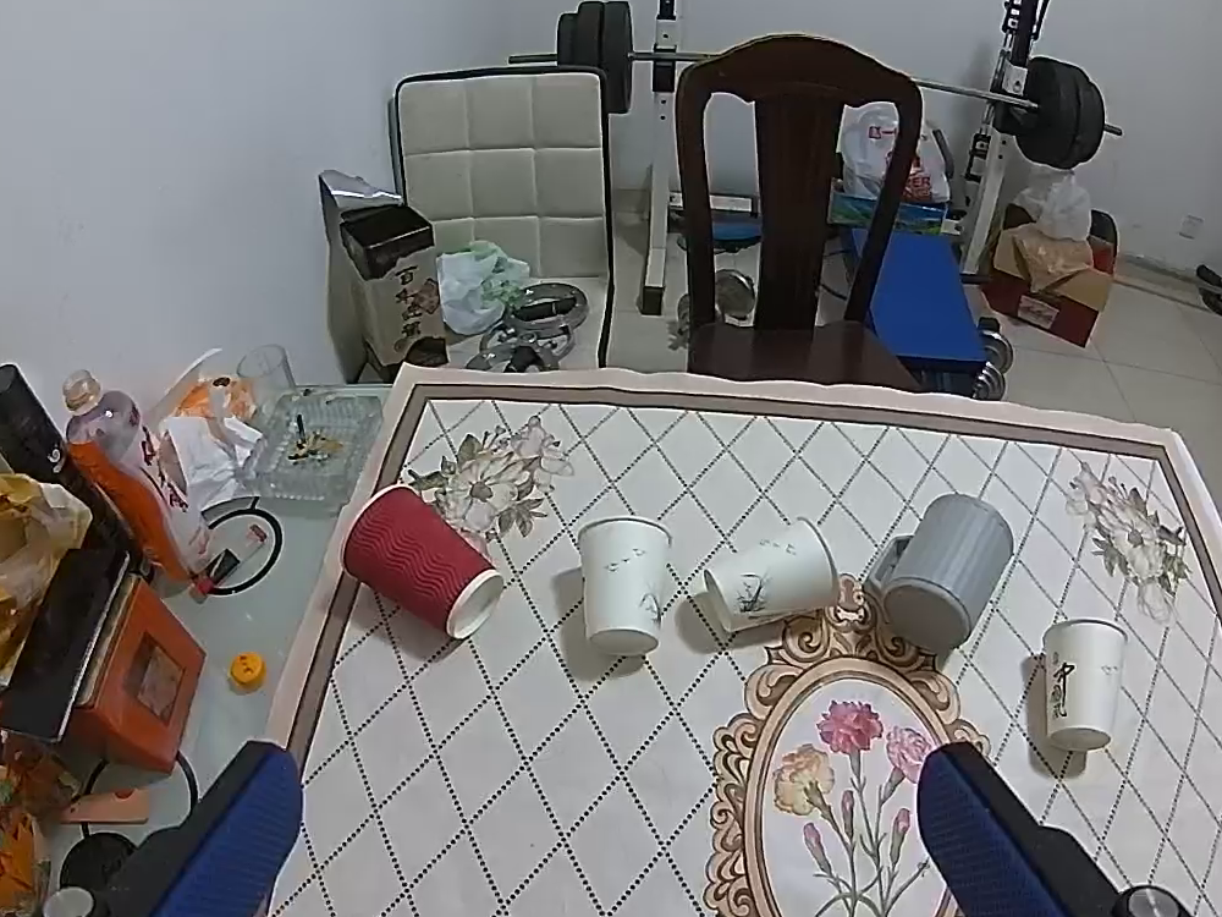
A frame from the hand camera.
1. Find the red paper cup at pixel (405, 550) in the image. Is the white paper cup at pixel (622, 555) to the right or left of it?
Right
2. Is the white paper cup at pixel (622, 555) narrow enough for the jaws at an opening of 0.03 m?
No
